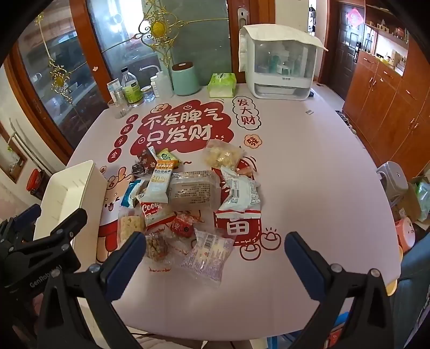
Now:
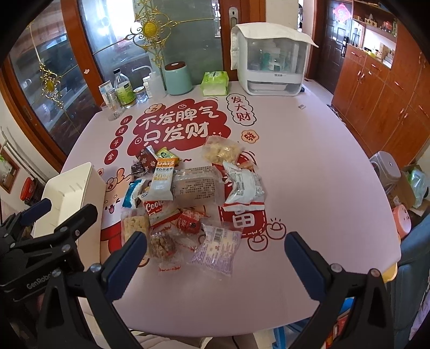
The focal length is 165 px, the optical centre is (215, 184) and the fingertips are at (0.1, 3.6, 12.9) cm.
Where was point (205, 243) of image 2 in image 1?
[196, 248]
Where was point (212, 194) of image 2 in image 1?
[207, 199]
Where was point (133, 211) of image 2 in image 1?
[131, 210]
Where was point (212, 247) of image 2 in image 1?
[202, 253]
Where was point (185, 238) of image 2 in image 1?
[178, 242]
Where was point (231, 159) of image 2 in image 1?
[231, 164]
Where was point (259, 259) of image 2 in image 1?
[251, 268]
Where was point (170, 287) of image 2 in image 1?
[159, 287]
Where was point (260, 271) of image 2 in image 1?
[250, 281]
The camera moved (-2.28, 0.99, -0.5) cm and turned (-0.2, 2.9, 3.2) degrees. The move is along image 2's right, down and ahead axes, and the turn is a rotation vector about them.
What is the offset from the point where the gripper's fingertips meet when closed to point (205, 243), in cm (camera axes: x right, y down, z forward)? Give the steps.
In image 1: (196, 248)
Lens distortion: too large to triangulate
Depth ≈ 25.2 cm
Right of the camera ≈ -1.6 cm
Down from the camera ≈ 9.4 cm
From the fingertips = (right, down, depth) - fingertips = (-1.6, 9.4, 25.2) - (0.1, 3.6, 12.9) = (-1.7, 5.8, 12.3) cm
Between the fingers? no
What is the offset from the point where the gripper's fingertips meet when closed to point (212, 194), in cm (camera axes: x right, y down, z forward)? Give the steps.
In image 1: (207, 199)
Lens distortion: small
With the camera's turn undone = (207, 199) rotated by (0.2, -2.9, -3.2) degrees = (199, 199)
Disparity in x = 199 - 212 = -13 px
Pixels from centre = 199 - 215 = -16 px
Depth = (focal length * move right - pixels from centre * move ahead) / disparity = (165 * (-2.28) - (-16) * (-0.5)) / (-13) = (-376.2 - 8) / (-13) = -384.2 / (-13) = 29.6 cm
Right of the camera = (x - centre x) * depth / focal length = (212 - 215) * 29.6 / 165 = -0.5 cm
Down from the camera = (y - centre y) * depth / focal length = (194 - 184) * 29.6 / 165 = 1.8 cm
From the fingertips = (right, down, depth) - fingertips = (-0.5, 1.8, 29.6) - (0.1, 3.6, 12.9) = (-0.6, -1.8, 16.7) cm
Between the fingers? no
